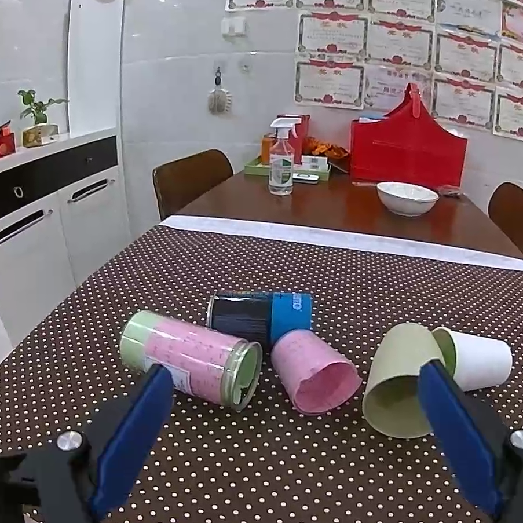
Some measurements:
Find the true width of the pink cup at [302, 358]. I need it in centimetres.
6.0 cm wide.
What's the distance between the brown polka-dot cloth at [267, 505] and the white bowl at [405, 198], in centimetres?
They're about 77.0 cm apart.
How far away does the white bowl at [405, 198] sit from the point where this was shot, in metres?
About 0.847 m from the camera.
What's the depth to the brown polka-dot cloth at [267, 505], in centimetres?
About 23.8 cm from the camera.
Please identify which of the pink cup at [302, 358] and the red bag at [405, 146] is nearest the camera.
The nearer one is the pink cup.
